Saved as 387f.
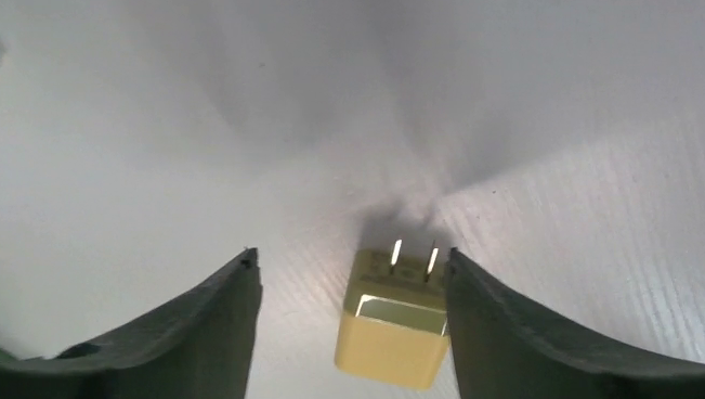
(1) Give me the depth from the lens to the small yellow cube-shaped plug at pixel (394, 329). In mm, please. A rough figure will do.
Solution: The camera sees the small yellow cube-shaped plug at pixel (394, 329) at a depth of 168 mm.
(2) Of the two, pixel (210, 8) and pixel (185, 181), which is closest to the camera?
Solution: Looking at pixel (210, 8) and pixel (185, 181), what sits nearer the lens is pixel (210, 8).
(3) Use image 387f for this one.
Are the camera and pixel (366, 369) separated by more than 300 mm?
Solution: No
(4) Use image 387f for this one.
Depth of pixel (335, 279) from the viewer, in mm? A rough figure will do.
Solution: Pixel (335, 279) is at a depth of 195 mm.
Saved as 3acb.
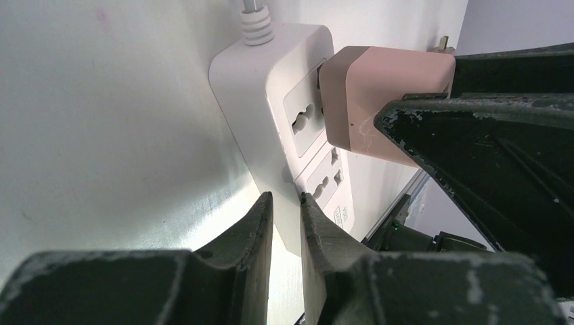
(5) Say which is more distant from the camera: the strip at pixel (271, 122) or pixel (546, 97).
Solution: Looking at the strip at pixel (271, 122) and pixel (546, 97), the one further back is the strip at pixel (271, 122).
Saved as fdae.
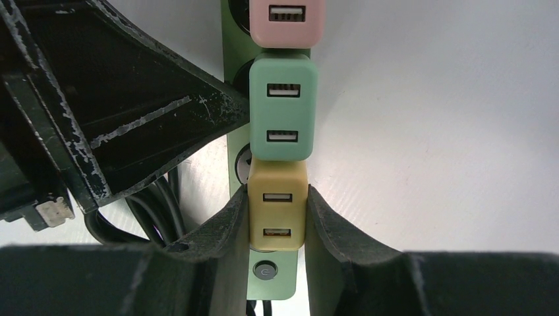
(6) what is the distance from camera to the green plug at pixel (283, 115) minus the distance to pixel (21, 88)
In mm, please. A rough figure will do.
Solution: The depth gap between pixel (21, 88) and the farther green plug at pixel (283, 115) is 34 mm.
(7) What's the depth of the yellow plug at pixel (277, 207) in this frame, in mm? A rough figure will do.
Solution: The distance from the camera to the yellow plug at pixel (277, 207) comes out to 123 mm.
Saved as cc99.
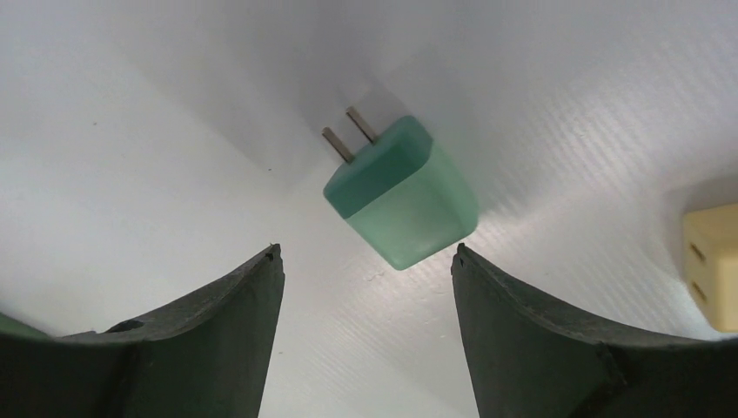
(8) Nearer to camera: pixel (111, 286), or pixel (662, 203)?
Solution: Out of pixel (111, 286) and pixel (662, 203), closest to the camera is pixel (662, 203).
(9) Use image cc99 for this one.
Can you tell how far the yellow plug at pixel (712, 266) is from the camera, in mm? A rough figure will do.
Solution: Along the camera's viewing axis, the yellow plug at pixel (712, 266) is 121 mm out.
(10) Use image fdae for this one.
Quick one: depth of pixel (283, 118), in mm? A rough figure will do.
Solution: From the lens, pixel (283, 118) is about 108 mm away.
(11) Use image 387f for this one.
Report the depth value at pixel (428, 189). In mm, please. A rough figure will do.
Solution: The distance between the lens and pixel (428, 189) is 172 mm.
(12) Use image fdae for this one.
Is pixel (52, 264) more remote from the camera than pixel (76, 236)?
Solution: No
